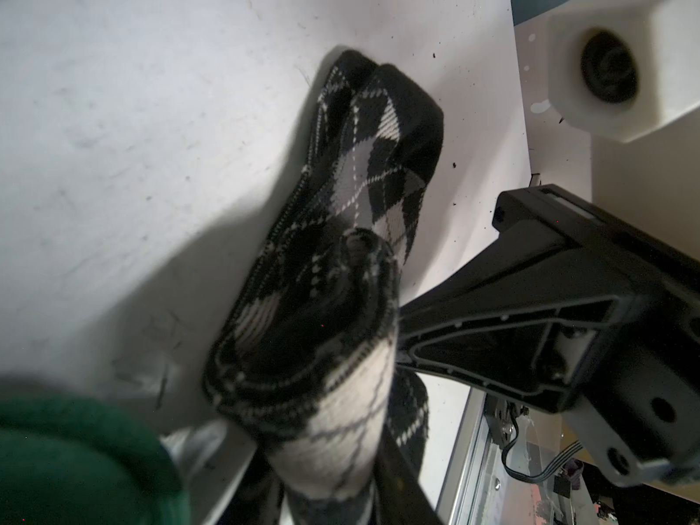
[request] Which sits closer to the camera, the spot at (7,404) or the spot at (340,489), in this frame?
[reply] the spot at (7,404)
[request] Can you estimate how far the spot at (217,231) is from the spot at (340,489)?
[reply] 0.068 m
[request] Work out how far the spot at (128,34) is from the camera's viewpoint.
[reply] 0.061 m
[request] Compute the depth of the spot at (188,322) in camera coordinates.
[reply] 0.077 m
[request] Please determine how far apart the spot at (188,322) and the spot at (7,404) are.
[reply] 0.035 m
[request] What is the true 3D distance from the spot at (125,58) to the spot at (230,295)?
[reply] 0.060 m
